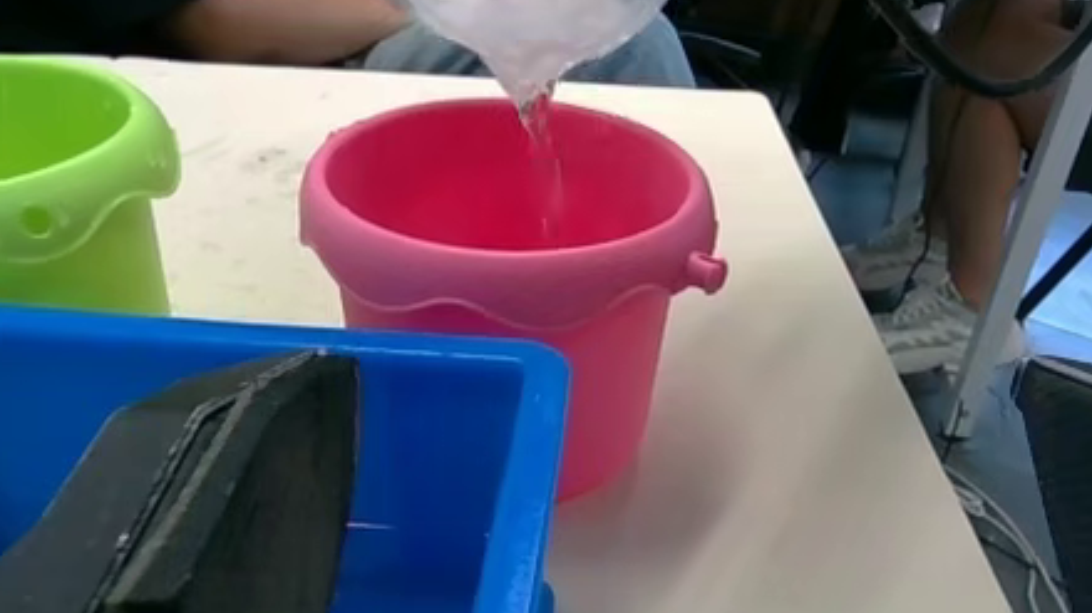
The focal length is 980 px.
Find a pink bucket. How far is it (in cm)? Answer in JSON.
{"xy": [425, 194], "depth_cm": 33.3}
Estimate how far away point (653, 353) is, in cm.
29.8
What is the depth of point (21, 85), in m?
0.33
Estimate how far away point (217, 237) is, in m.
0.43
